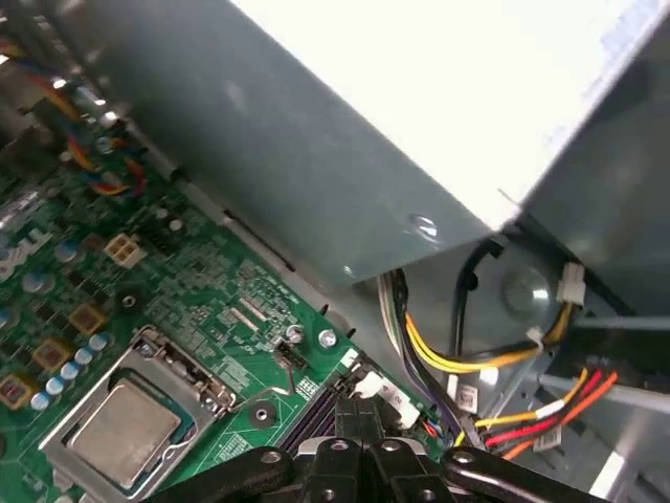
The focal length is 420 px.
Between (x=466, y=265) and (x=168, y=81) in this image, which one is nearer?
(x=168, y=81)

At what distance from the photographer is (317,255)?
0.14 m

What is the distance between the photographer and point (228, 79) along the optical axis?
0.07m

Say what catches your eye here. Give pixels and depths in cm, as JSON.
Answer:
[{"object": "small silver-topped square cpu", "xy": [124, 432], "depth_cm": 16.4}, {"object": "metal-framed socket", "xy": [200, 383], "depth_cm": 17.3}]

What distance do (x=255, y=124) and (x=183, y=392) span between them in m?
0.13

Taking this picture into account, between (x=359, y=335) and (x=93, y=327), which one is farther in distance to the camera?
(x=359, y=335)

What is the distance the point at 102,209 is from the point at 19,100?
1.93 inches

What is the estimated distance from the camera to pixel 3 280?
17.0cm

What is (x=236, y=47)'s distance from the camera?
0.06 m

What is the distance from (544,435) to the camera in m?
0.16

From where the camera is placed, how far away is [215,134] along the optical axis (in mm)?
109

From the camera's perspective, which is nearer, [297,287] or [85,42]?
[85,42]

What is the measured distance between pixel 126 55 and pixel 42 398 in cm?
13.3

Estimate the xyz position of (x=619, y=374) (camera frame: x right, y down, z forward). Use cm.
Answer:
(11.1, 4.6, 16.0)

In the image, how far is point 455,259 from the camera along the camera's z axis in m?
0.22

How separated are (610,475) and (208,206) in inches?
9.63

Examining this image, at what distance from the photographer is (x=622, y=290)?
206 mm

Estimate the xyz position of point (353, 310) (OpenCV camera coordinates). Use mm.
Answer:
(9, 26, 203)
